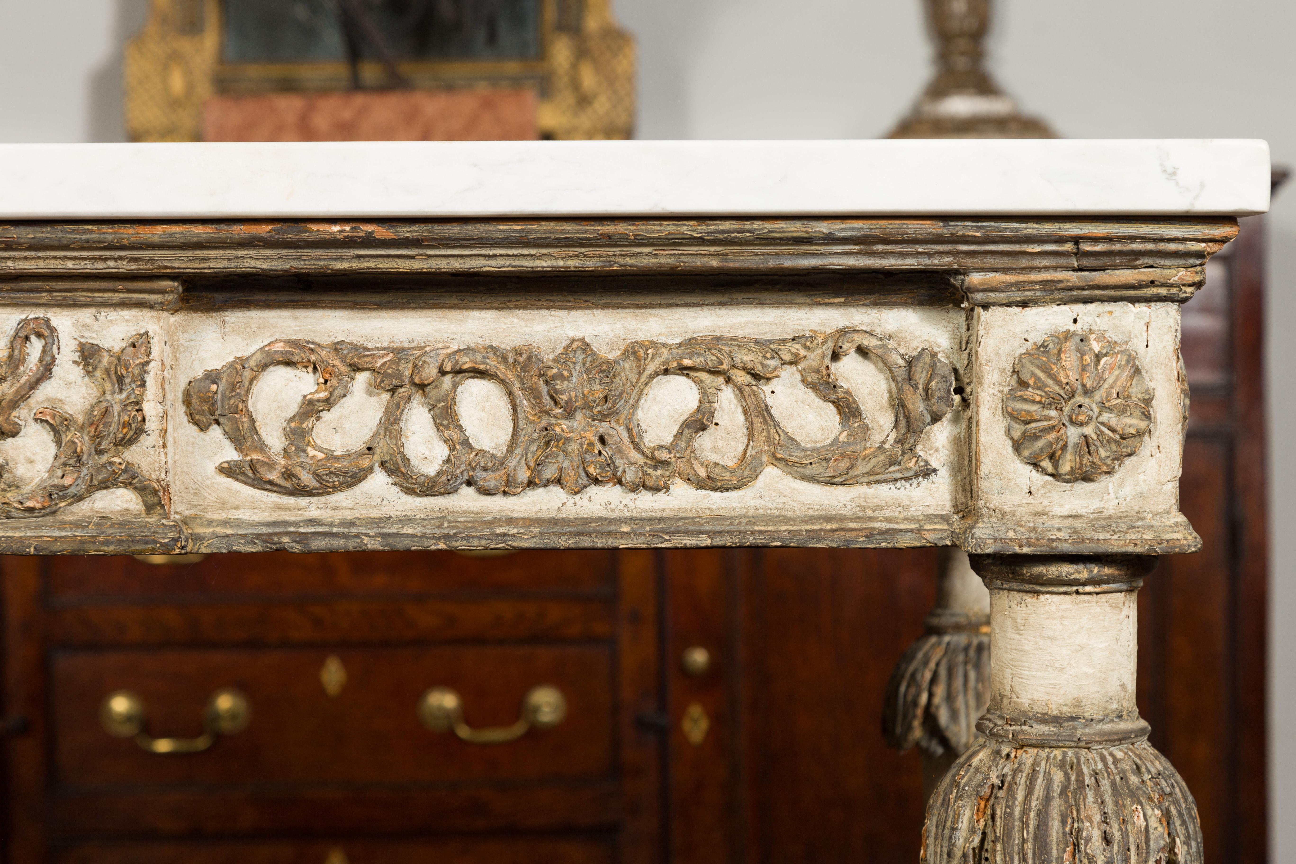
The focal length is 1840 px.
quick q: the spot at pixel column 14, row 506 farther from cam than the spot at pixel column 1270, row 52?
no
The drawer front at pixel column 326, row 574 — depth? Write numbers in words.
one hundred thirty centimetres
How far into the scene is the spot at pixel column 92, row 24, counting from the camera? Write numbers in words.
one hundred fifty-one centimetres
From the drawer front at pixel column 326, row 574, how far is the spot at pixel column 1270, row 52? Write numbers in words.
ninety centimetres
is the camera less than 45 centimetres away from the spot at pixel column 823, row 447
no
